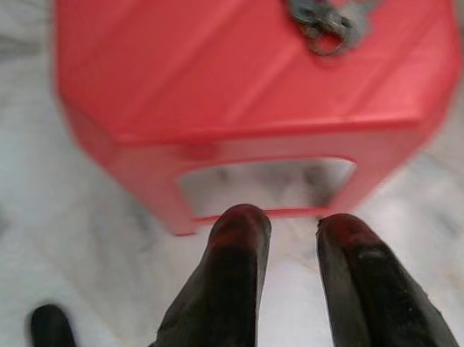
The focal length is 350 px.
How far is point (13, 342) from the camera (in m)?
0.583
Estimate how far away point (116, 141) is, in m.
0.208
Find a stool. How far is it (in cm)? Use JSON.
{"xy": [177, 87], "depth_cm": 21.1}
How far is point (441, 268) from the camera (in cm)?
63.8
